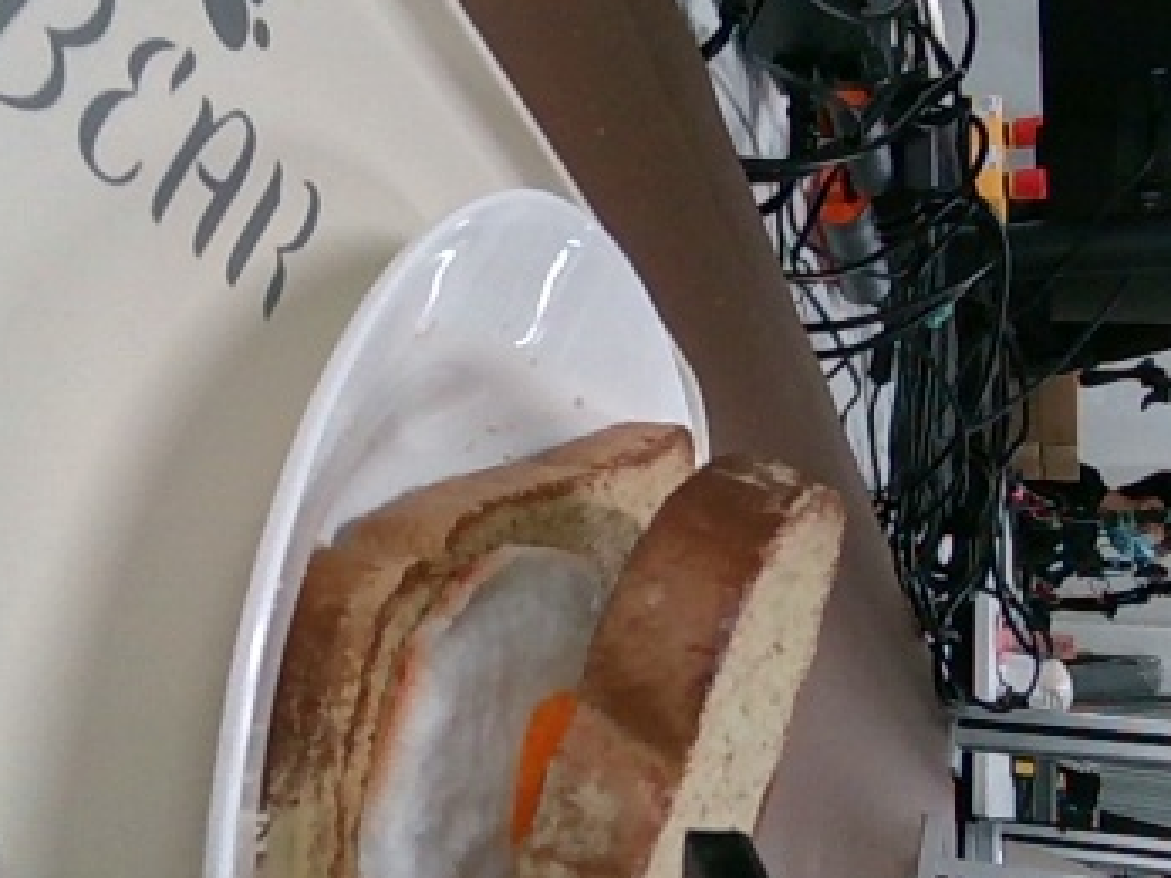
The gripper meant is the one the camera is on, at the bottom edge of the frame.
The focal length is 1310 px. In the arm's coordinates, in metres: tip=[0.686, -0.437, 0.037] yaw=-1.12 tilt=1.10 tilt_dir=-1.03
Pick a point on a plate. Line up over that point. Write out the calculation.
Plate: at (507, 336)
Spot straight below the gripper: (96, 825)
Gap right in the picture ~ 0.105 m
Gap up in the picture ~ 0.069 m
Picture right, in the arm's axes = (cos(yaw), sin(yaw)) = (cos(-1.12), sin(-1.12)) = (0.436, -0.900)
Picture up, in the arm's axes = (-sin(yaw), cos(yaw)) = (0.900, 0.436)
Move = gap right * picture right + gap up * picture up = 0.105 * (0.436, -0.900) + 0.069 * (0.900, 0.436) = (0.108, -0.064) m
New position = tip + move = (0.686, -0.437) + (0.108, -0.064) = (0.794, -0.501) m
Distance to move = sqrt(0.108**2 + (-0.064)**2) = 0.126 m
Lined up already (within 0.02 m)? 0.126 >= 0.02, so no
